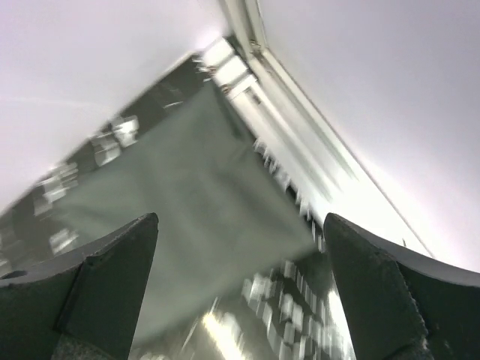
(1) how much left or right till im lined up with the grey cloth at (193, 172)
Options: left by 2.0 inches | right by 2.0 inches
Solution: left by 2.0 inches
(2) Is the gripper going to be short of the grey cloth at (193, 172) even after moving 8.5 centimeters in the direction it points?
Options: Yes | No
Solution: Yes
